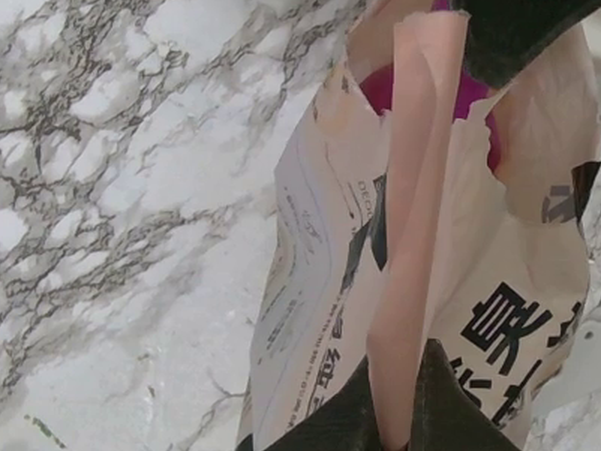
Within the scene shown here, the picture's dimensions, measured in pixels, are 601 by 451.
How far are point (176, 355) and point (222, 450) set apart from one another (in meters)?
0.06

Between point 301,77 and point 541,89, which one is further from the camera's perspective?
point 301,77

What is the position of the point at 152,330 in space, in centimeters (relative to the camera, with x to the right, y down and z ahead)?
(-7.9, 5.8, 37.8)

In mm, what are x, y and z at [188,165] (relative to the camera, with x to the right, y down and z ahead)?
(-60, -33, 384)

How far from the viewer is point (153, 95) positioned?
15.32 inches

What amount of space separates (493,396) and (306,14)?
268mm

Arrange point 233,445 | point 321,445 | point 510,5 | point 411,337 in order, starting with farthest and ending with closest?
point 233,445 → point 510,5 → point 411,337 → point 321,445

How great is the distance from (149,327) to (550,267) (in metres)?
0.25

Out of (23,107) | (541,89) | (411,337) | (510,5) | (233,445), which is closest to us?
(411,337)

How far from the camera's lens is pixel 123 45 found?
1.289ft

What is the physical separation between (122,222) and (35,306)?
0.210ft

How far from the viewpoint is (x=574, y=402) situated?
0.35 m

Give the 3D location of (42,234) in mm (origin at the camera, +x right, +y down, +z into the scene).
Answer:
(-136, 6, 388)

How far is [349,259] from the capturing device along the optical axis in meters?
0.21

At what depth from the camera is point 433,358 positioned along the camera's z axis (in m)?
0.12

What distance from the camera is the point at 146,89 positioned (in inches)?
15.35

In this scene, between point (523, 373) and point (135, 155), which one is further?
point (135, 155)

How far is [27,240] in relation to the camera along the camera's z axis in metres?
0.39

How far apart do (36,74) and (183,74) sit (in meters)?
0.08

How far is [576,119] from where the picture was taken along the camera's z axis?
19.1 cm

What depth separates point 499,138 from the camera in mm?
176

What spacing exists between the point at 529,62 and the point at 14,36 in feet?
1.05
